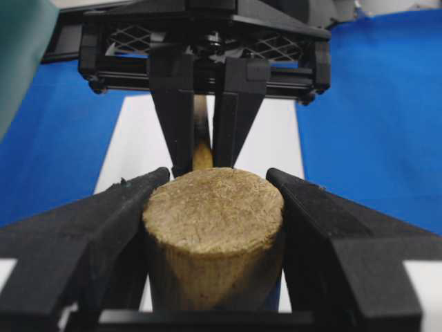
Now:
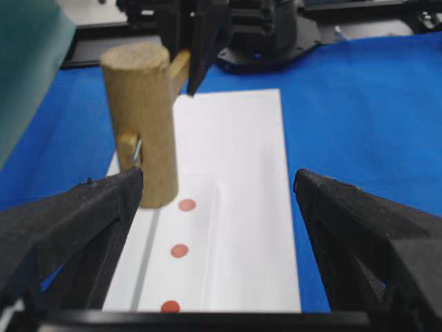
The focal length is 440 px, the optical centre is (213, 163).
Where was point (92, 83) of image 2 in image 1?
[77, 78]
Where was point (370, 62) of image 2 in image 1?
[396, 42]
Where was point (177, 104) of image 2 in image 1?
hidden
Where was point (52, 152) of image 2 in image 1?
[33, 167]
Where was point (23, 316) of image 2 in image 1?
on the gripper
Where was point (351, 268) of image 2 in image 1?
on the gripper
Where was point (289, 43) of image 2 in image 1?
[303, 21]
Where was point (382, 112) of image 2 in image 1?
[416, 105]
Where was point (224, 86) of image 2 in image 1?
hidden
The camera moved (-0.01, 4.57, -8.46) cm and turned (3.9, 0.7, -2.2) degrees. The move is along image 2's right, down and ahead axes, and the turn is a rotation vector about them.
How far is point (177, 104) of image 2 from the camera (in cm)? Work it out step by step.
In image 1: hidden, so can't triangulate
Estimated depth ≈ 65.2 cm
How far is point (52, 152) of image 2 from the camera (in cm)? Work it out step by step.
In image 1: (33, 167)
Lens distortion: small
With the camera's turn undone = (33, 167) rotated by (-3.9, -0.7, 2.2) degrees = (26, 190)
Disparity in y = 190 - 152 = 38 px
Pixels from centre = 190 - 163 = 27 px
Depth = (focal length * move down - pixels from centre * move ahead) / disparity = (440 * 4.57 - 27 * (-8.46)) / 38 = (2010.8 - (-228.42)) / 38 = 2239.22 / 38 = 58.9 cm
